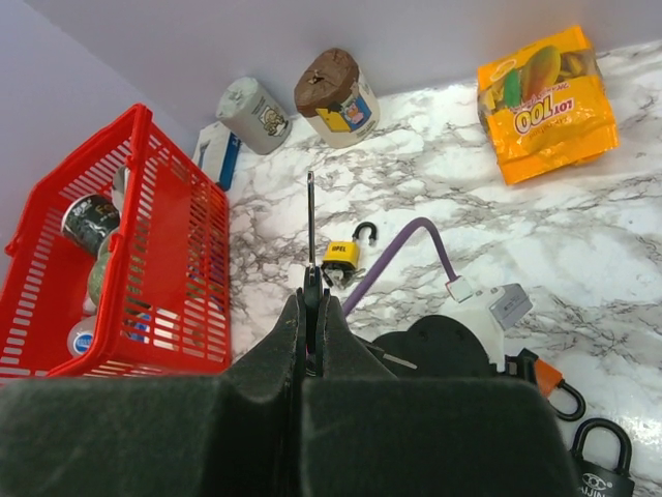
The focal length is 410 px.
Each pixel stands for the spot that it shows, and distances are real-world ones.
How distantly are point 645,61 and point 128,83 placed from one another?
949 mm

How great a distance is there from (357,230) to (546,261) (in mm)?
260

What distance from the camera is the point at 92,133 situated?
2.765 ft

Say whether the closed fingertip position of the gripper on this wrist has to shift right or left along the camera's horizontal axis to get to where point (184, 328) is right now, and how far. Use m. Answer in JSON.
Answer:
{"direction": "left", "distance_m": 0.205}

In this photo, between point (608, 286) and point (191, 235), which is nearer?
point (608, 286)

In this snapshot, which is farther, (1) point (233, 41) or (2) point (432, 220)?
(1) point (233, 41)

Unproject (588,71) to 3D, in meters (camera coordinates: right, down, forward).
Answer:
(0.288, -0.202, 0.454)

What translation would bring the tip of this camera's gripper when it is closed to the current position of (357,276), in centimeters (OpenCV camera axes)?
(4.0, 1.8, 43.5)

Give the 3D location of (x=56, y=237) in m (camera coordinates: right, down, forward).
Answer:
(-0.523, -0.025, 0.757)

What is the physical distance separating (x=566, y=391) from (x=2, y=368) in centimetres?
76.2

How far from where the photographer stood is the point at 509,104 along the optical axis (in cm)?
49.9

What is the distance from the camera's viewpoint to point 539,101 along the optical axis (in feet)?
1.545

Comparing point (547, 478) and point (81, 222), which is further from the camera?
point (81, 222)

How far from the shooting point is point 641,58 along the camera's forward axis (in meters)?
0.500

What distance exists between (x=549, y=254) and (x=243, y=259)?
1.613ft

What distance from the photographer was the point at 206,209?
0.732m

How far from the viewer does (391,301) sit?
539 mm

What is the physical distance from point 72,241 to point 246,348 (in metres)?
0.389

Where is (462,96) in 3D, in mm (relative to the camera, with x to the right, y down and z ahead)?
(200, -238, 627)

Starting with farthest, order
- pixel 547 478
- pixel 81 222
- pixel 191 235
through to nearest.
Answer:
pixel 81 222
pixel 191 235
pixel 547 478

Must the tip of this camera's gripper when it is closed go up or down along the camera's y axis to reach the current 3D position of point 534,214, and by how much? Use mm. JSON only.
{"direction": "up", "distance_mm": 63}

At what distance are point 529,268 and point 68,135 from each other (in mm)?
868

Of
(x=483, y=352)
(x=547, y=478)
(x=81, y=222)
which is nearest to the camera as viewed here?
(x=547, y=478)

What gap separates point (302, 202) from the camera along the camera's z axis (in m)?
0.714

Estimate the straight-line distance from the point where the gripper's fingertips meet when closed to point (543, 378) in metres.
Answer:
0.337

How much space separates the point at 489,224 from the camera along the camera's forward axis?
1.683 feet

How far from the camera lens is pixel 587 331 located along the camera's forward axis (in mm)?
407
